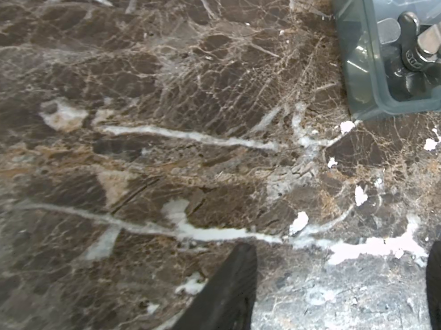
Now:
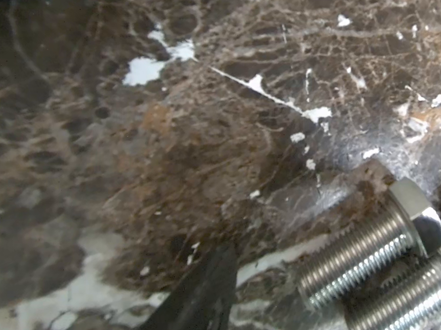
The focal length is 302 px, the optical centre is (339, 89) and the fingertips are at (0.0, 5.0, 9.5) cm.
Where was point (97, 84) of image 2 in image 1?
[416, 146]
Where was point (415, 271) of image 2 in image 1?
out of view
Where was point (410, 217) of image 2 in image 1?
out of view
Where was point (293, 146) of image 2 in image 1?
out of view
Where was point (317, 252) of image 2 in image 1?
out of view
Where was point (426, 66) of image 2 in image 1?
out of view
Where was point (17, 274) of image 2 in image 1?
[387, 223]
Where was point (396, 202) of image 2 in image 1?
out of view
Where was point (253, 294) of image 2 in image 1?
out of view
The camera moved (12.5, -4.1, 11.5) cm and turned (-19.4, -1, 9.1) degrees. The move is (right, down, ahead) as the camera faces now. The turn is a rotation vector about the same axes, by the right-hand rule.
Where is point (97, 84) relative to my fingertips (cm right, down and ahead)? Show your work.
In image 1: (416, 146)
Lens distortion: small
With the camera's turn undone = (416, 146) rotated by (19.4, 1, -9.1) degrees = (422, 30)
Disparity in x = 422 - 97 = 325 px
Pixels from centre = 422 - 339 = 83 px
Depth = (focal length * move right - pixels from centre * move ahead) / disparity = (302 * 12.5 - 83 * 11.5) / 325 = (3775 - 954.5) / 325 = 2820.5 / 325 = 8.7 cm
Right of the camera = (x - centre x) * depth / focal length = (97 - 339) * 8.7 / 302 = -7.0 cm
Down from the camera = (y - centre y) * depth / focal length = (84 - 89) * 8.7 / 302 = -0.1 cm
Offset = (right, down, depth) - fingertips = (-7.0, -0.1, 8.7) - (0.0, 5.0, 9.5) = (-7.0, -5.1, -0.8) cm
Would the fingertips close on that exact spot? no
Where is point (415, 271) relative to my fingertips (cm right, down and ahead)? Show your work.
In image 1: out of view, so can't triangulate
Depth: about 11.0 cm
Right of the camera: about 2.8 cm
Down from the camera: about 6.2 cm
Offset = (right, down, depth) - fingertips = (2.8, 6.2, 11.0) - (0.0, 5.0, 9.5) = (2.8, 1.2, 1.5) cm
Would the fingertips close on that exact spot? maybe
